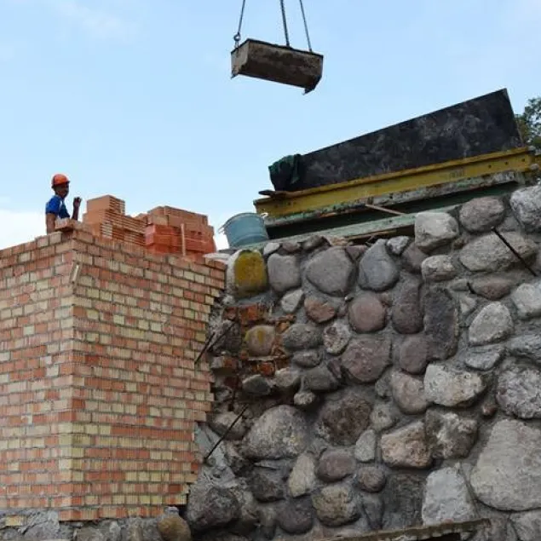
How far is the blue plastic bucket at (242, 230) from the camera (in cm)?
780.1
